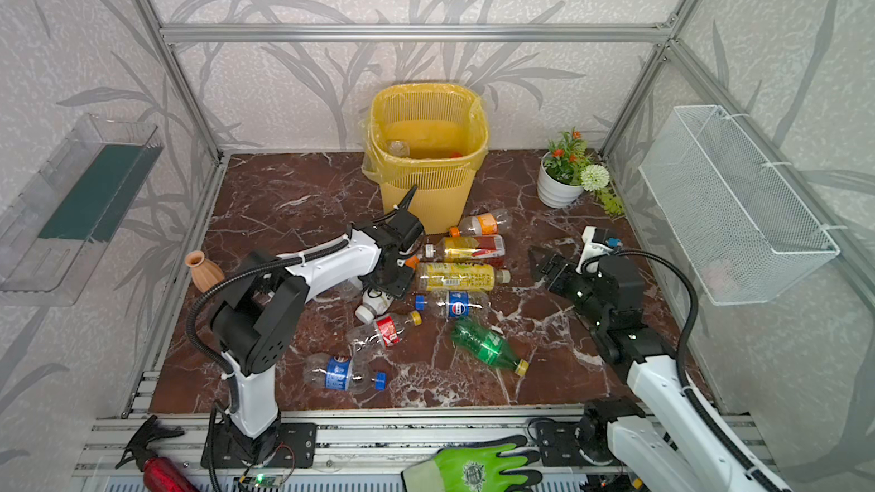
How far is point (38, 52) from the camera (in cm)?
66.0
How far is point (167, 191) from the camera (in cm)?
103.1
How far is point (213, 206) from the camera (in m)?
1.121
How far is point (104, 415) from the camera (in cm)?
80.6
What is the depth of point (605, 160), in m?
1.270
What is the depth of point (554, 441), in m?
0.750
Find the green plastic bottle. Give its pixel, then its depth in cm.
(490, 346), 81.2 cm
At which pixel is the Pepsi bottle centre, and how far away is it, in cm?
(448, 303), 87.1 cm
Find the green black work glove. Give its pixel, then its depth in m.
(481, 479), 0.704 m
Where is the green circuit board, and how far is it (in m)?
(265, 483), 0.716 m
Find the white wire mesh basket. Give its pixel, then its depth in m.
(765, 242), 0.607 m
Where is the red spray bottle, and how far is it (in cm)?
(169, 485), 68.1 cm
